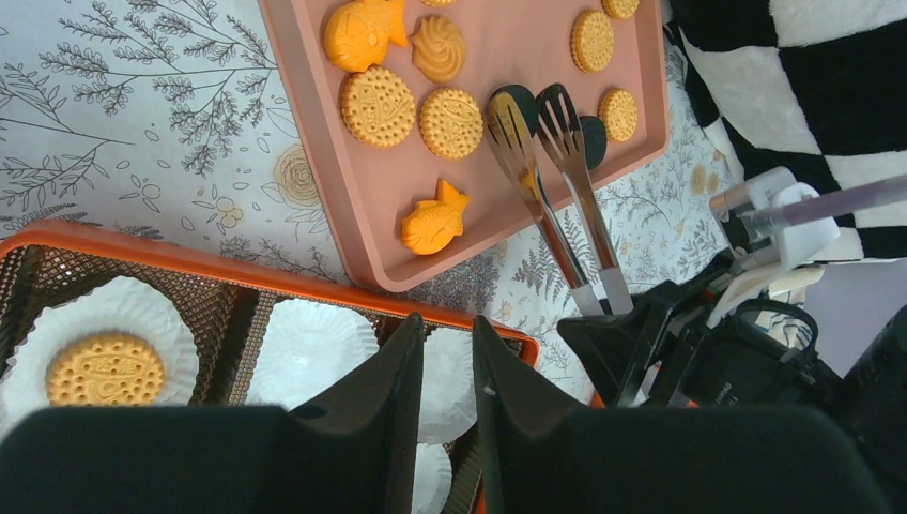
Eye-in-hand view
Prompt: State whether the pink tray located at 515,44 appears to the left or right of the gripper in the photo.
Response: right

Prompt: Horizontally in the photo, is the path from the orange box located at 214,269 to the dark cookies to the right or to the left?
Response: right

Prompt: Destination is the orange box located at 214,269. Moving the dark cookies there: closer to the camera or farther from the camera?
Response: closer

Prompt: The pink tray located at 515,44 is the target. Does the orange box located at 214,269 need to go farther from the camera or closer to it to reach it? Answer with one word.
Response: farther

